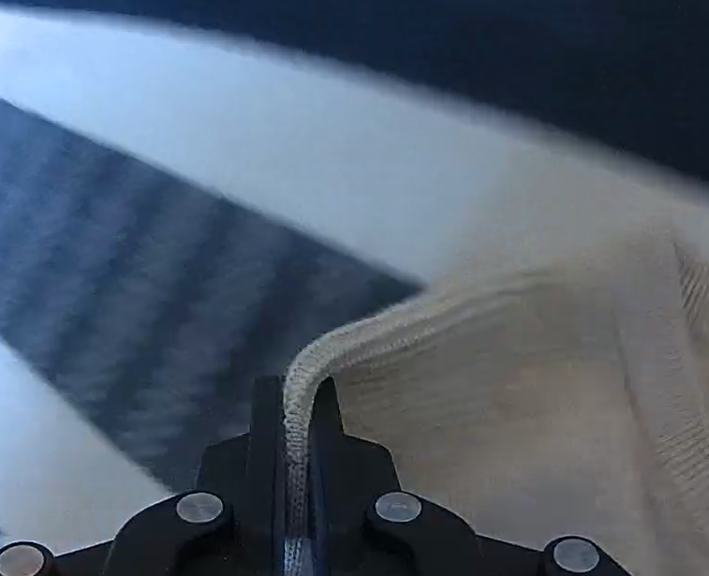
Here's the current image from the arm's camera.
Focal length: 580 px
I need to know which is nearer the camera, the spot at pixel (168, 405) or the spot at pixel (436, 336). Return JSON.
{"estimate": "spot at pixel (436, 336)"}

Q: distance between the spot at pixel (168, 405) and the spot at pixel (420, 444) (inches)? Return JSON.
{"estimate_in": 3.2}

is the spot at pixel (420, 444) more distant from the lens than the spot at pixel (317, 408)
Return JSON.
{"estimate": true}

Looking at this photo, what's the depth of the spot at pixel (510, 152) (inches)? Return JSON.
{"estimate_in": 6.5}

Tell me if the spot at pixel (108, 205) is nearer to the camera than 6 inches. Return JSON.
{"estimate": false}

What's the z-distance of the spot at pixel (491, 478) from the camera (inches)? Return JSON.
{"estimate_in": 5.4}

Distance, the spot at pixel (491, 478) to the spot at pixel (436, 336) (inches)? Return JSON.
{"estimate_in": 1.5}

